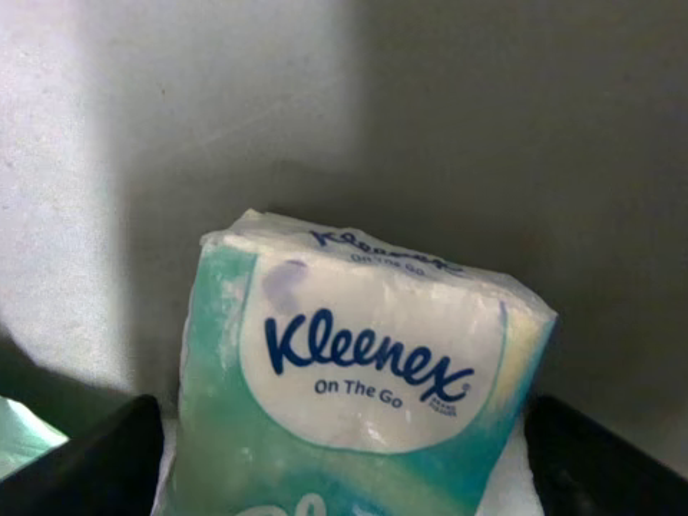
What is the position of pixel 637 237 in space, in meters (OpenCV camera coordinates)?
(0.057, -0.004, 0.090)

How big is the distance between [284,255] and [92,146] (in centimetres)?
5.4

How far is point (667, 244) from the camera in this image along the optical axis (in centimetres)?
9.0

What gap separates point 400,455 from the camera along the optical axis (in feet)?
0.228

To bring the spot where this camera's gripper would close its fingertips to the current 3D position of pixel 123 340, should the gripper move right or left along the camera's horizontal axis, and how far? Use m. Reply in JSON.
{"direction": "left", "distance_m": 0.046}

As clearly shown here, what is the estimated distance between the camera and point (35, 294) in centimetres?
9.9

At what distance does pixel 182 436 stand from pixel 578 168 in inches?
3.33

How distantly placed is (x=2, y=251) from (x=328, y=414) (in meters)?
0.080

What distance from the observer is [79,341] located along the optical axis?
0.101 meters

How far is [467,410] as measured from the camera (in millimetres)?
68

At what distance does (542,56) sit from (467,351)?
0.185 feet

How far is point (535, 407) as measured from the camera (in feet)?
0.295

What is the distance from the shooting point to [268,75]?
0.088m

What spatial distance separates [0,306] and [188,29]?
0.072m

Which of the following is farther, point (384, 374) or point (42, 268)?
point (42, 268)

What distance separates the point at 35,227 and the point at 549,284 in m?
0.106

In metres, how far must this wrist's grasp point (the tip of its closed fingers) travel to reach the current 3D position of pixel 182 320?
0.039

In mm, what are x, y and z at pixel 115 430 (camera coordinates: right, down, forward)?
(-38, 29, 77)

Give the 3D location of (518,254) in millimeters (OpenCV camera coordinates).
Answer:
(34, -1, 92)

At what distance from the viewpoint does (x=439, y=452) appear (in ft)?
0.228

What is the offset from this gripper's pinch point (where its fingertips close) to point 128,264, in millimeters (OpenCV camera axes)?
(-44, -33, 2)

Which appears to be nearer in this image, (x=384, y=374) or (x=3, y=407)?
(x=384, y=374)

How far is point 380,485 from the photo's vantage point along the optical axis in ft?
0.231
